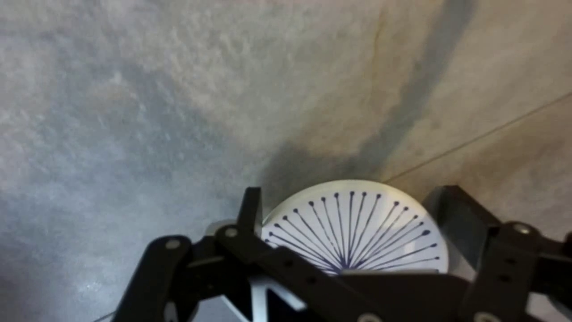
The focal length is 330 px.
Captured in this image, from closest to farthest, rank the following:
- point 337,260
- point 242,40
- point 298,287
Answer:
point 298,287
point 242,40
point 337,260

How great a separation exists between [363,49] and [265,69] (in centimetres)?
4.2

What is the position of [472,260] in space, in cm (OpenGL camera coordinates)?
(7.4, -3.9, -13.2)

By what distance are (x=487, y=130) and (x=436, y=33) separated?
2.01 inches

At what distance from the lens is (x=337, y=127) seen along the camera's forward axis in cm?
14.8

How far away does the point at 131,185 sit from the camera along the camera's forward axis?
160mm

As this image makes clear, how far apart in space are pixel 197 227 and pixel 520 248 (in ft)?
0.451

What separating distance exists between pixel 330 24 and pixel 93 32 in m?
0.096

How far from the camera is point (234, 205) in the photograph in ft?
0.539

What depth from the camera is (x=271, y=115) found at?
0.146 m

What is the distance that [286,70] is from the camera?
0.139m

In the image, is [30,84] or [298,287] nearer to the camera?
[298,287]

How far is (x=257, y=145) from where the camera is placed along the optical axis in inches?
5.98

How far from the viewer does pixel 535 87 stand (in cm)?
14.1

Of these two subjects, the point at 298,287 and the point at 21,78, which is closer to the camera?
the point at 298,287

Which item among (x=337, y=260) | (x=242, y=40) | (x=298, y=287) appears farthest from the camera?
(x=337, y=260)

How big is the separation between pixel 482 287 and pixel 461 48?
0.097m

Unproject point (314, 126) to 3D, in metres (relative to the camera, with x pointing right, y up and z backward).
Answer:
(0.012, 0.016, -0.148)

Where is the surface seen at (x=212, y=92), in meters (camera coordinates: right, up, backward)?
(-0.033, 0.031, -0.143)

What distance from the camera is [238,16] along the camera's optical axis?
0.429 feet

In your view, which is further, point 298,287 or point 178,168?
point 178,168

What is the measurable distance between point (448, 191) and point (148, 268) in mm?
128

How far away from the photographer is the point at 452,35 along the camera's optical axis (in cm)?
13.2
